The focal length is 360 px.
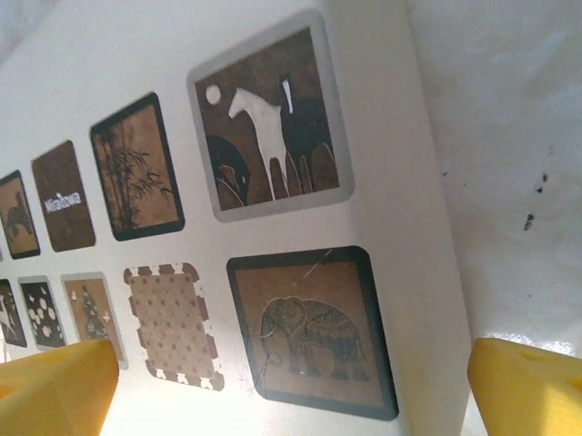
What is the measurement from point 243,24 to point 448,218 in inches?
4.10

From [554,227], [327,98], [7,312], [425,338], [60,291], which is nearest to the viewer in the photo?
[327,98]

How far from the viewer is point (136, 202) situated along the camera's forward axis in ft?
0.363

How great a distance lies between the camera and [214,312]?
10.0cm

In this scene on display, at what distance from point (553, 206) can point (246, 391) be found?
0.385 ft

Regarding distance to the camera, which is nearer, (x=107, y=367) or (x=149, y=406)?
(x=107, y=367)

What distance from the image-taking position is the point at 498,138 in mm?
127

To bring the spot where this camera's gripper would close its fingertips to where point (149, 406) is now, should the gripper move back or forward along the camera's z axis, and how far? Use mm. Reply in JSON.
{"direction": "forward", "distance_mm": 36}

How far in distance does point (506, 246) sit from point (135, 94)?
136 mm

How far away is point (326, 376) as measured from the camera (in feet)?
0.277

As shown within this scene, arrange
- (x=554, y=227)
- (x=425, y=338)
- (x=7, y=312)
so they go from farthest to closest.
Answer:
(x=7, y=312), (x=554, y=227), (x=425, y=338)

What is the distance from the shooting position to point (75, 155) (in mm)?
126

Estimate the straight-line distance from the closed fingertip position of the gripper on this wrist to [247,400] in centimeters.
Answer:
2.0

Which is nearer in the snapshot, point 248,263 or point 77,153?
point 248,263

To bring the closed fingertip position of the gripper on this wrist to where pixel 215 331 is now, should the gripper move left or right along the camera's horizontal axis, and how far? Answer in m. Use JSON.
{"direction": "left", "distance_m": 0.022}

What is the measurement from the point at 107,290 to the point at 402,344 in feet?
0.345

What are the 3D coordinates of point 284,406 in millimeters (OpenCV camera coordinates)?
(-2, 48, 93)

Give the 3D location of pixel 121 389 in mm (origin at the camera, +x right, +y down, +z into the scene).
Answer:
(-66, 65, 138)

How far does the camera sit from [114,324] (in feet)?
0.434

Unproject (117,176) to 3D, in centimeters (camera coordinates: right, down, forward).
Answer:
(-5.6, -1.4, 11.4)

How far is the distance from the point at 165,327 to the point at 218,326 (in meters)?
0.025

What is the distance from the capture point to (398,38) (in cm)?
11.6

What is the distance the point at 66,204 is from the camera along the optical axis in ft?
0.445

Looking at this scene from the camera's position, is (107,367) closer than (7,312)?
Yes

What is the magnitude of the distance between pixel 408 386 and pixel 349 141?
0.056 meters

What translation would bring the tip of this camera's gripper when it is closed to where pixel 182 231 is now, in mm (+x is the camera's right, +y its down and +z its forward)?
(-31, -33, 8)

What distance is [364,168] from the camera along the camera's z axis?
2.89 inches
